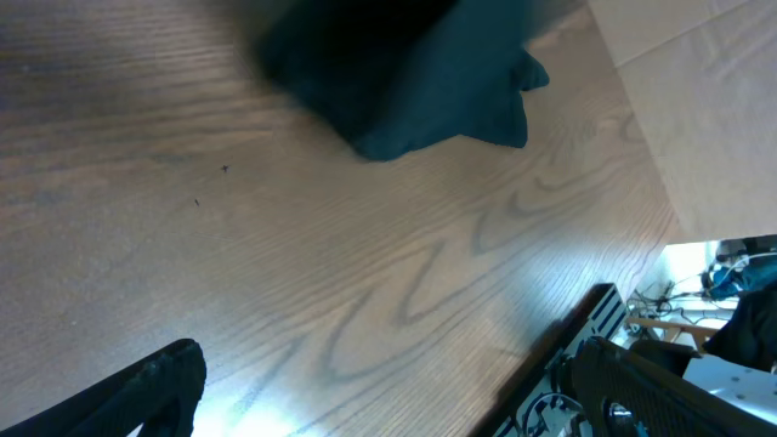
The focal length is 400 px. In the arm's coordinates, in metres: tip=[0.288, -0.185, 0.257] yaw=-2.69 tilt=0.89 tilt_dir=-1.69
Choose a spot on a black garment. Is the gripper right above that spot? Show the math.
Black garment: pixel (373, 64)
Going straight down, the gripper lands at: (202, 329)
Gap right in the image ≈ 0.145 m
Gap up in the image ≈ 0.292 m
Image right, in the arm's axes = (cos(yaw), sin(yaw)) = (cos(-2.69), sin(-2.69)) = (-0.900, -0.436)
Image up, in the arm's axes = (-sin(yaw), cos(yaw)) = (0.436, -0.900)
Move = gap right × image right + gap up × image up = 0.145 × (-0.900, -0.436) + 0.292 × (0.436, -0.900) = (-0.003, -0.326) m
Goal = tip + move = (0.288, -0.185) + (-0.003, -0.326) = (0.285, -0.511) m
Distance to move = √((-0.003)² + (-0.326)²) = 0.326 m
Lined up (within 0.02 m)? 0.326 ≥ 0.02, so no
